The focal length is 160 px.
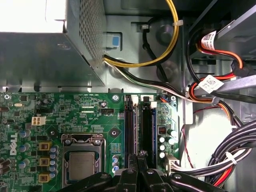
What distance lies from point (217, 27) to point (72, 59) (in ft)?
0.43

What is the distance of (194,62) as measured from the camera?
0.692 feet

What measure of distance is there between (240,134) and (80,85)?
0.586 ft

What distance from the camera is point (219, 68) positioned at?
21.1cm

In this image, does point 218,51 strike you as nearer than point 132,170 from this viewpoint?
No

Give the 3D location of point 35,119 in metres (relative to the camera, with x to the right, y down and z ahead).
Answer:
(-0.109, 0.025, 0.186)

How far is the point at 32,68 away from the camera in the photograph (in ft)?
0.36

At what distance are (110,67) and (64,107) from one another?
76 mm

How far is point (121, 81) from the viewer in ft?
0.69

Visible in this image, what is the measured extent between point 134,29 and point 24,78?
14.8cm

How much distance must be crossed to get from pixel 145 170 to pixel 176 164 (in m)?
0.08

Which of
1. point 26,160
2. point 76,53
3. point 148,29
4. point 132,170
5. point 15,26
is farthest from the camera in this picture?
point 148,29

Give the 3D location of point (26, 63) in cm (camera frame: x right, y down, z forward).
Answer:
(-6.4, -2.2, 9.9)

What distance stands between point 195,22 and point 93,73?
148mm

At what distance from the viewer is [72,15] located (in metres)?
0.07

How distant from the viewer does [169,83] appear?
0.21 metres

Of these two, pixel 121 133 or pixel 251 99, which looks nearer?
pixel 251 99

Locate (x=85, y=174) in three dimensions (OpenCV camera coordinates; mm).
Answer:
(-50, 90, 186)

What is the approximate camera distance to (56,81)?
6.64 inches

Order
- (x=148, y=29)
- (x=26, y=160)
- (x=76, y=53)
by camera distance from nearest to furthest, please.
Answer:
1. (x=76, y=53)
2. (x=26, y=160)
3. (x=148, y=29)

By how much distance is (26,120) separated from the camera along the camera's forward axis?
0.631 feet

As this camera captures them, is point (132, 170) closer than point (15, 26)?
No

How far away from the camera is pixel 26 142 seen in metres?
0.19
